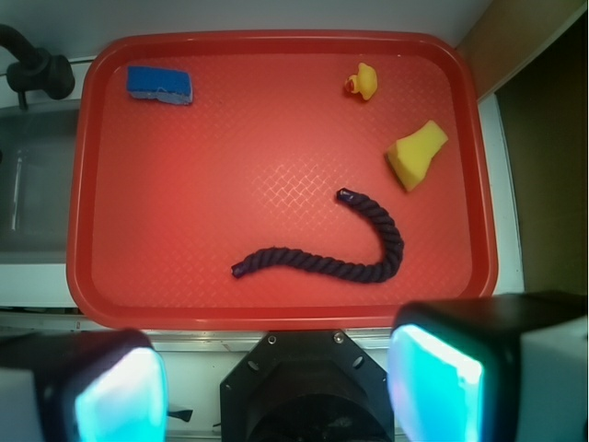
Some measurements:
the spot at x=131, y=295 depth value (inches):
11.3
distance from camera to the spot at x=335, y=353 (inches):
10.2
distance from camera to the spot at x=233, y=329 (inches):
10.6
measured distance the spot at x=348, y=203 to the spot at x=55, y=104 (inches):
13.2
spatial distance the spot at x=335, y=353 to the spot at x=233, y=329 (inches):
3.6
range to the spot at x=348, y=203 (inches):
11.5
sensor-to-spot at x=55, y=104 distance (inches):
12.4
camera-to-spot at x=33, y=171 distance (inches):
12.1
